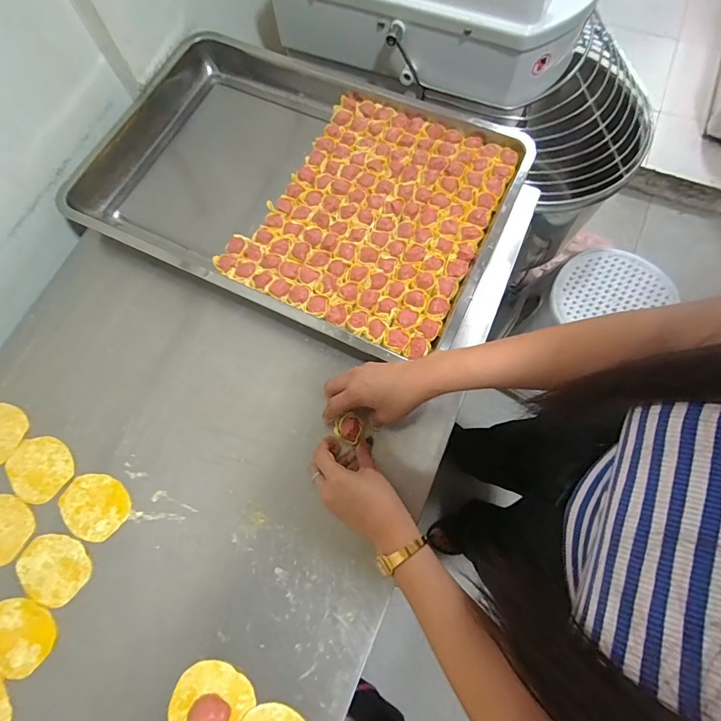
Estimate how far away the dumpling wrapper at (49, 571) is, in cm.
47.5
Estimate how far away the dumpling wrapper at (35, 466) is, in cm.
51.5
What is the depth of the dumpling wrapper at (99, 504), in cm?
49.5
